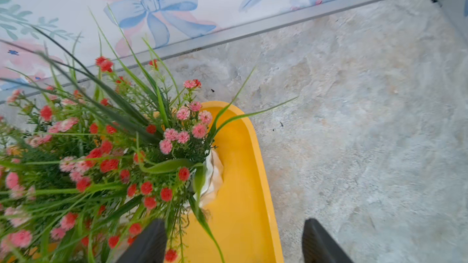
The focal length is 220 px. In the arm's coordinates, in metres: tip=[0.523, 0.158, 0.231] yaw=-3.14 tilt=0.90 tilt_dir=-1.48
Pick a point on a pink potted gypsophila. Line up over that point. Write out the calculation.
Pink potted gypsophila: at (52, 224)
Where the gripper would land: (254, 220)
Gap right in the image ≈ -0.144 m
Gap up in the image ≈ -0.002 m
Image right, in the arm's axes = (cos(yaw), sin(yaw)) = (cos(-3.14), sin(-3.14)) = (-1.000, -0.002)
Image up, in the arm's axes = (-sin(yaw), cos(yaw)) = (0.002, -1.000)
Move = gap right * image right + gap up * image up = -0.144 * (-1.000, -0.002) + (-0.002) * (0.002, -1.000) = (0.144, 0.002) m
Goal = tip + move = (0.523, 0.158) + (0.144, 0.002) = (0.667, 0.160) m
Distance to move = sqrt(0.144^2 + 0.002^2) = 0.144 m
Lined up before moving (within 0.02 m)? 0.144 >= 0.02, so no
